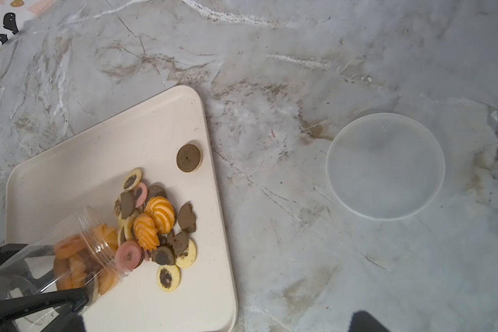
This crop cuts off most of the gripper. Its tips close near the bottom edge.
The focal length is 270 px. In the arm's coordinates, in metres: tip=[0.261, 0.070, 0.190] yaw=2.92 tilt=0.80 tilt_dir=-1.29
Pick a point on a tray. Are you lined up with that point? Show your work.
Tray: pixel (74, 176)
Spot straight below the gripper: (304, 273)
Gap right in the picture: about -0.321 m
Gap up in the picture: about 0.108 m
Picture right, in the arm's axes = (cos(yaw), sin(yaw)) = (cos(2.92), sin(2.92)) = (-0.976, 0.220)
Picture up, in the arm's axes = (-sin(yaw), cos(yaw)) = (-0.220, -0.976)
Move = gap right * picture right + gap up * picture up = -0.321 * (-0.976, 0.220) + 0.108 * (-0.220, -0.976) = (0.290, -0.176) m
Target = tip + move = (0.261, 0.070) + (0.290, -0.176) = (0.551, -0.106) m
Distance to move = sqrt(0.290^2 + (-0.176)^2) = 0.339 m
Lined up (within 0.02 m)? 0.339 >= 0.02, so no
